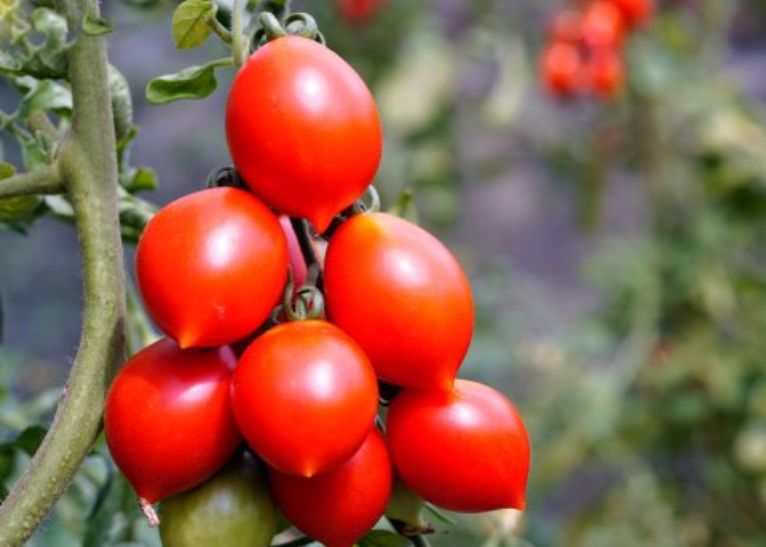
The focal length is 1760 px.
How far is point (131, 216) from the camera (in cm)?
54.7
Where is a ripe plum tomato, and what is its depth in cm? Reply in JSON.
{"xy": [304, 129], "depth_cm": 45.1}
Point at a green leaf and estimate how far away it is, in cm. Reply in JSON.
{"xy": [182, 85], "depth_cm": 47.2}
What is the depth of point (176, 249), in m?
0.441
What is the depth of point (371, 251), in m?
0.455
